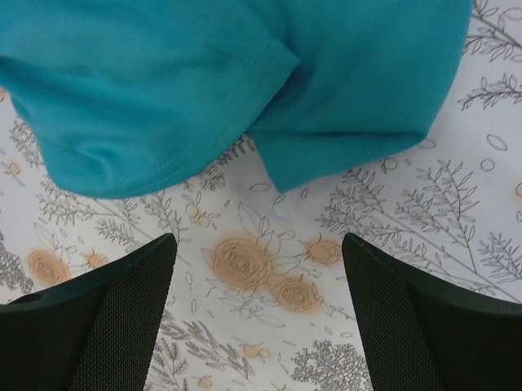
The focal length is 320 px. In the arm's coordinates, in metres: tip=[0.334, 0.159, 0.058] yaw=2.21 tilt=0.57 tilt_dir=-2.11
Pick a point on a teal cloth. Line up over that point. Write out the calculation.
Teal cloth: pixel (133, 91)
Spot straight below the gripper: (277, 205)
Offset right in the image ≈ -0.072 m
Offset up in the image ≈ 0.064 m
Image right, in the arm's axes = (cos(yaw), sin(yaw)) = (cos(2.21), sin(2.21)) = (-0.597, 0.803)
Image up, in the arm's axes = (-sin(yaw), cos(yaw)) = (-0.803, -0.597)
Move = offset right × image right + offset up × image up = -0.072 × (-0.597, 0.803) + 0.064 × (-0.803, -0.597) = (-0.008, -0.096) m
New position = tip + move = (0.334, 0.159) + (-0.008, -0.096) = (0.326, 0.063) m
Length of the move = √((-0.008)² + (-0.096)²) = 0.096 m
Already lined up (within 0.02 m)? 0.096 ≥ 0.02, so no
